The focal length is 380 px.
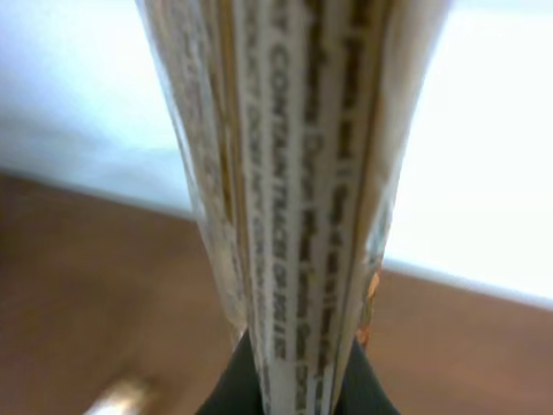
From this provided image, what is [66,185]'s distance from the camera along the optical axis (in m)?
0.742

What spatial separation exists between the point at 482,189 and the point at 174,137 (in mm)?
406

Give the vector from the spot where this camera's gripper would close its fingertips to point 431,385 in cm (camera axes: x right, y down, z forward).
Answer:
(17.8, 17.6, 33.5)

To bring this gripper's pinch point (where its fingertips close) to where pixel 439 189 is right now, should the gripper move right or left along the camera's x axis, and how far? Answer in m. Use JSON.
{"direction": "right", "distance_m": 0.187}

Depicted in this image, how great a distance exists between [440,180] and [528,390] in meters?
0.263

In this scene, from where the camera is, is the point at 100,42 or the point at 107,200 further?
the point at 107,200

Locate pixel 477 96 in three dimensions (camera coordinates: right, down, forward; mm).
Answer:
(185, -102, 331)

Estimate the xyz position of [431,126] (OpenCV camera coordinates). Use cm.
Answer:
(15.9, -8.3, 37.2)

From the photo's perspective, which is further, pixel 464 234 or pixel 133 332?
pixel 133 332

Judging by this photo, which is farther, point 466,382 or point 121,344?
point 121,344

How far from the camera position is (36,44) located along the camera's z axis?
50.3 centimetres

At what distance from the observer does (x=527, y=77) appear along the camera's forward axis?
302 mm

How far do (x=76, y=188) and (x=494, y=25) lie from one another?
28.40 inches

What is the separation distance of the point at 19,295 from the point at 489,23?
69.1cm

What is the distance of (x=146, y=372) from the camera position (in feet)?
1.580

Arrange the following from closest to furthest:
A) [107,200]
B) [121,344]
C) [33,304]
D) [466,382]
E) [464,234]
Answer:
[466,382] → [464,234] → [121,344] → [33,304] → [107,200]

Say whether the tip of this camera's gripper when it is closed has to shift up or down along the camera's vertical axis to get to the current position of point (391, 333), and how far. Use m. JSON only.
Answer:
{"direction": "down", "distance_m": 0.129}

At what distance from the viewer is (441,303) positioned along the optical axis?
495mm

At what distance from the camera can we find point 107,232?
649 millimetres

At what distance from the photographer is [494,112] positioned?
335mm

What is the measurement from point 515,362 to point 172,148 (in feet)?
1.759

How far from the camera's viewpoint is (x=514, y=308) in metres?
0.477

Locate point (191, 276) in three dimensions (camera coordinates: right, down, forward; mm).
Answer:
(-126, 103, 571)

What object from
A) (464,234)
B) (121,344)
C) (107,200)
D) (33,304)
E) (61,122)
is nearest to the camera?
(464,234)

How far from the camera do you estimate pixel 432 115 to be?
363 mm

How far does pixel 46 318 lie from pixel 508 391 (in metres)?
0.615

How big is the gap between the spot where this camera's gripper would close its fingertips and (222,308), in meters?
0.456
